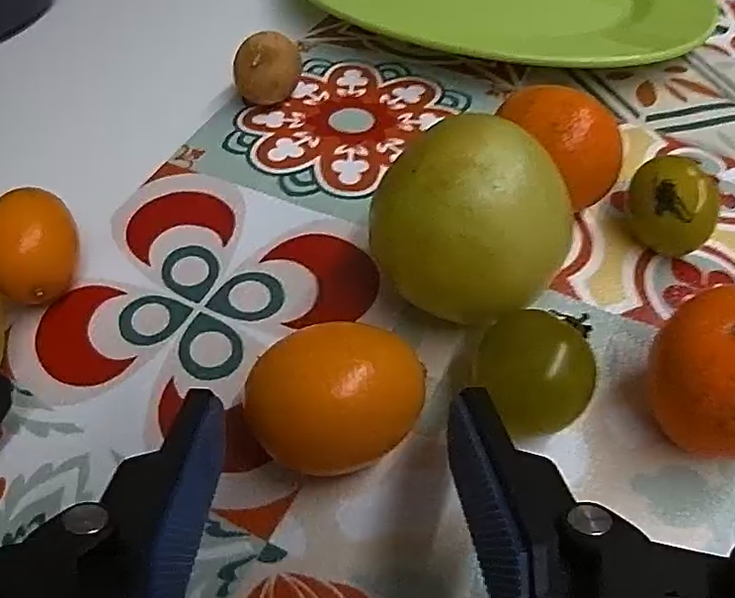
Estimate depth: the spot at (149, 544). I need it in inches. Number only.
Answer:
3
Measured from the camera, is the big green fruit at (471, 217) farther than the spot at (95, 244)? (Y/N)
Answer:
N
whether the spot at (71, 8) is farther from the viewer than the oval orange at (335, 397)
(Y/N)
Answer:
Y
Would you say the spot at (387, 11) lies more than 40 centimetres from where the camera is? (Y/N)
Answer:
N
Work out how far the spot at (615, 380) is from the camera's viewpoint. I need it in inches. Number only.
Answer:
6
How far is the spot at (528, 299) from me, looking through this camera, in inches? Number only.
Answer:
5
